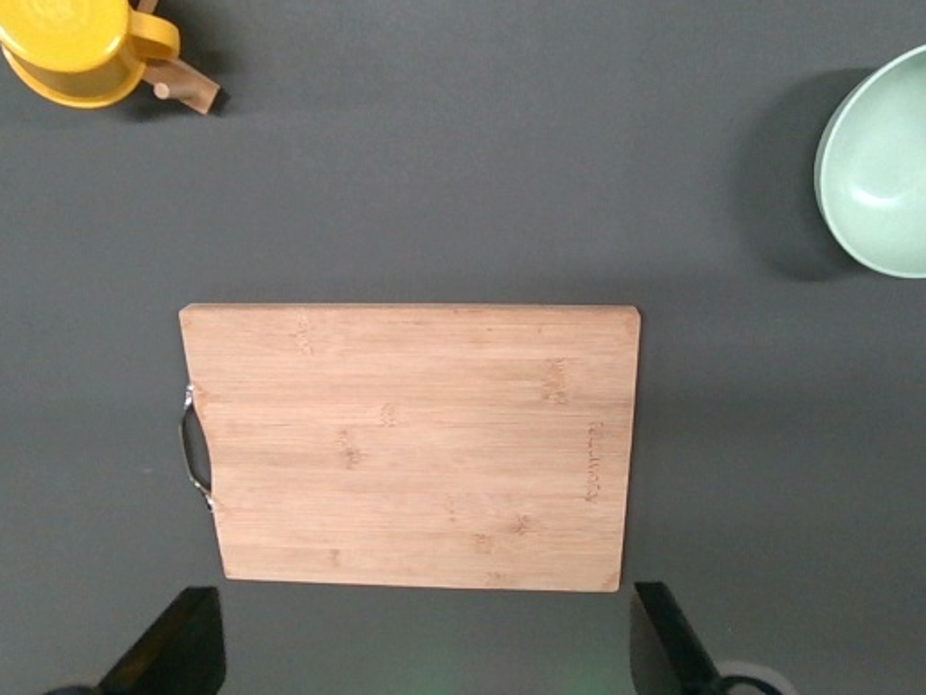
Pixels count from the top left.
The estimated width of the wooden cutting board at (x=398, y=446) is 32.2 cm.
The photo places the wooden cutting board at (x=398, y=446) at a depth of 53.2 cm.
